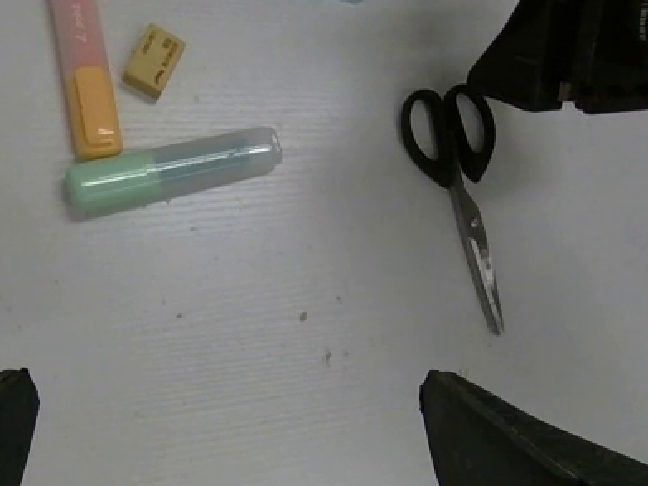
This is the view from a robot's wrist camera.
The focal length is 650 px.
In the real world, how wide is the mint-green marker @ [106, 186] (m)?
0.025 m
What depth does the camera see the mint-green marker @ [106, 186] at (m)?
0.323 m
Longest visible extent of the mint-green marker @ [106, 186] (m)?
0.117 m
